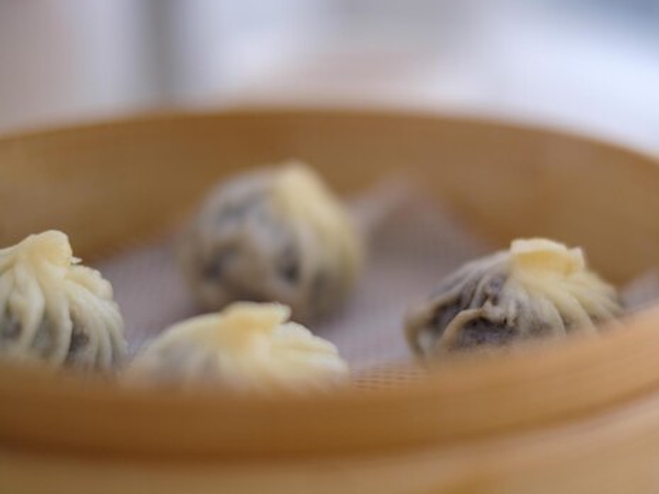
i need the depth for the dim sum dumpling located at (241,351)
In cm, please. 35.4 centimeters or so.
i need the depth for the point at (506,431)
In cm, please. 31.9 centimeters or so.
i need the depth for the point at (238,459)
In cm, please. 31.2 centimeters or so.
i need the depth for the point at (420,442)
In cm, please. 31.5 centimeters or so.
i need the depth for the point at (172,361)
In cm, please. 36.0 centimeters or so.
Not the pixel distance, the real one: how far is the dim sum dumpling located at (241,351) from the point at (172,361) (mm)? roughly 17 millimeters
